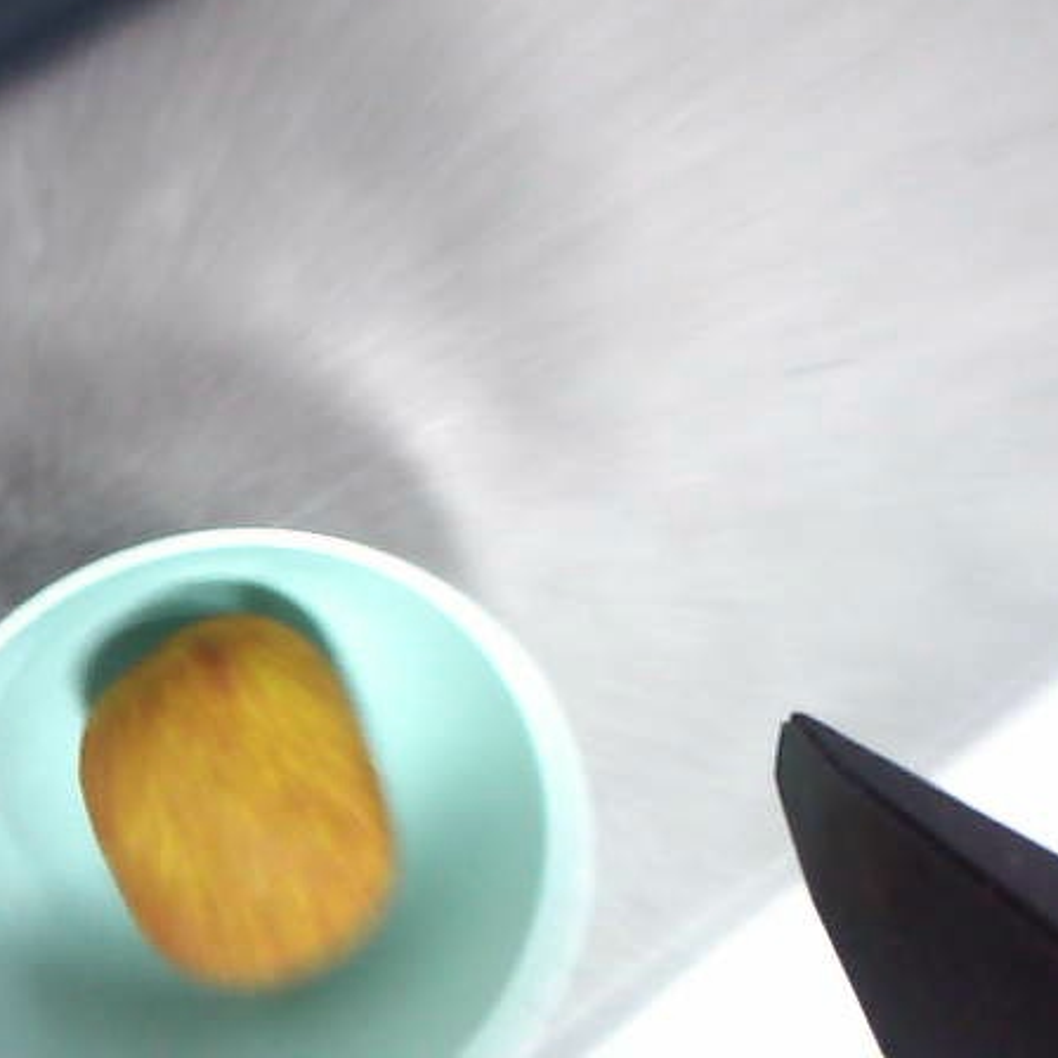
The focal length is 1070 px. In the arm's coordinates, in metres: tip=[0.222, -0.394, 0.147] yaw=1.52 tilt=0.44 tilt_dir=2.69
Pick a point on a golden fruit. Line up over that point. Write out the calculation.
Golden fruit: at (239, 801)
Spot straight below the gripper: (306, 659)
Gap right in the picture ≈ -0.014 m
Gap up in the picture ≈ -0.026 m
Picture right, in the arm's axes = (cos(yaw), sin(yaw)) = (cos(1.52), sin(1.52)) = (0.051, 0.999)
Picture up, in the arm's axes = (-sin(yaw), cos(yaw)) = (-0.999, 0.051)
Move = gap right × picture right + gap up × picture up = -0.014 × (0.051, 0.999) + (-0.026) × (-0.999, 0.051) = (0.025, -0.015) m
Goal = tip + move = (0.222, -0.394) + (0.025, -0.015) = (0.247, -0.409) m
Length of the move = √(0.025² + (-0.015)²) = 0.029 m
Lined up before the move (within 0.02 m)? 0.029 ≥ 0.02, so no
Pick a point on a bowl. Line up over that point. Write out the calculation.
Bowl: at (546, 752)
Spot straight below the gripper: (306, 659)
Gap right in the picture ≈ 0.046 m
Gap up in the picture ≈ -0.019 m
Picture right, in the arm's axes = (cos(yaw), sin(yaw)) = (cos(1.52), sin(1.52)) = (0.051, 0.999)
Picture up, in the arm's axes = (-sin(yaw), cos(yaw)) = (-0.999, 0.051)
Move = gap right × picture right + gap up × picture up = 0.046 × (0.051, 0.999) + (-0.019) × (-0.999, 0.051) = (0.021, 0.045) m
Goal = tip + move = (0.222, -0.394) + (0.021, 0.045) = (0.243, -0.349) m
Length of the move = √(0.021² + 0.045²) = 0.050 m
Lined up before the move (within 0.02 m)? 0.050 ≥ 0.02, so no
